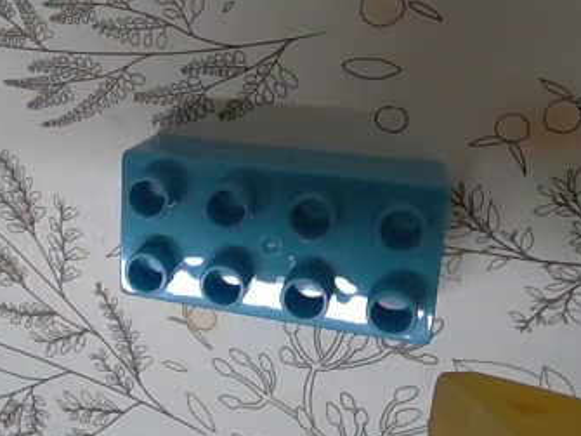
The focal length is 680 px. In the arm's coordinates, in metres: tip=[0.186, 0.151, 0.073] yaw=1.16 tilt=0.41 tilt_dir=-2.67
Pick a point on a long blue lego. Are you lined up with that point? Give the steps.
Long blue lego: pixel (328, 240)
Spot straight below the gripper: (268, 291)
Error right in the picture ≈ 0.012 m
Error up in the picture ≈ 0.011 m
Picture right, in the arm's axes = (cos(yaw), sin(yaw)) = (cos(1.16), sin(1.16)) = (0.399, 0.917)
Picture up, in the arm's axes = (-sin(yaw), cos(yaw)) = (-0.917, 0.399)
Move = error right * picture right + error up * picture up = 0.012 * (0.399, 0.917) + 0.011 * (-0.917, 0.399) = (-0.005, 0.015) m
Goal = tip + move = (0.186, 0.151) + (-0.005, 0.015) = (0.181, 0.166) m
Length of the move = sqrt((-0.005)^2 + 0.015^2) = 0.016 m
Lined up (within 0.02 m)? 0.016 < 0.02, so yes
